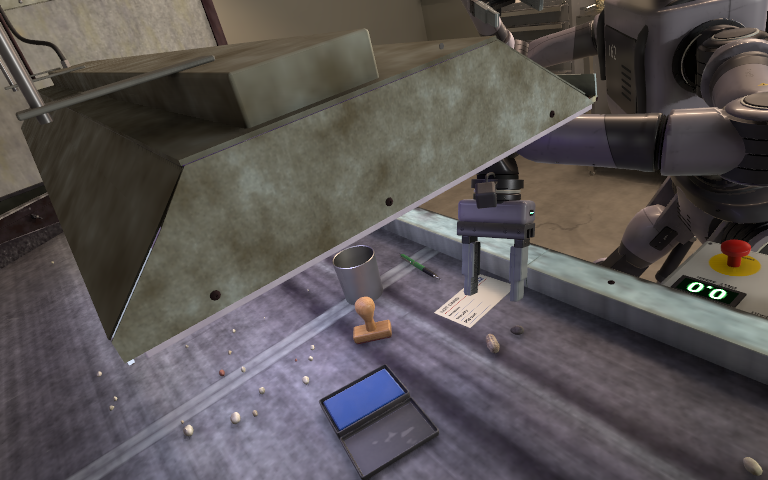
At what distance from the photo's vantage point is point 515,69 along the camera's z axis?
14.53 inches

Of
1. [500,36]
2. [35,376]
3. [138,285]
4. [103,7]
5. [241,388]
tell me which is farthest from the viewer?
[103,7]

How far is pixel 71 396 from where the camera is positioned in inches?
34.16

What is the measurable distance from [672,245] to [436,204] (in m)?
1.892

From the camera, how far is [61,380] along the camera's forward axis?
36.12 inches

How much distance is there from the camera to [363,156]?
12.17 inches

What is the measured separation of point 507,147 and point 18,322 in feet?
4.122

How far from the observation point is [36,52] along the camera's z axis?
1.553 m

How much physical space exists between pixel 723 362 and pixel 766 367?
0.046 metres

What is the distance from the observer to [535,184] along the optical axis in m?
3.044

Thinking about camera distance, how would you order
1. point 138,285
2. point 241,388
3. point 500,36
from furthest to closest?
point 500,36 > point 241,388 > point 138,285

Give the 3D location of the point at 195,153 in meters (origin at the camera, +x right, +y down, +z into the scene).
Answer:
(-0.095, -0.044, 0.253)

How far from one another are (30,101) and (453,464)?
20.96 inches

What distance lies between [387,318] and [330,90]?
598mm

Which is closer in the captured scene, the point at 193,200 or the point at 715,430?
the point at 193,200

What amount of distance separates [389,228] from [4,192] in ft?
4.330

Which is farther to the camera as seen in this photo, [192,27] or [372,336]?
[192,27]

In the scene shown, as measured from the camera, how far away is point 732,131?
1.680 ft

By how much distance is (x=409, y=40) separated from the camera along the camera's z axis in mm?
4391

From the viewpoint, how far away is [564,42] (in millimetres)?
1252

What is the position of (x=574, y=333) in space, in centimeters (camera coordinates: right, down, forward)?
(27.4, 13.5, 72.0)

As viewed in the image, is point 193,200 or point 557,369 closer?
point 193,200

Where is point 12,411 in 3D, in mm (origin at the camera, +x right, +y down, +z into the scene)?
(-646, 298, 869)
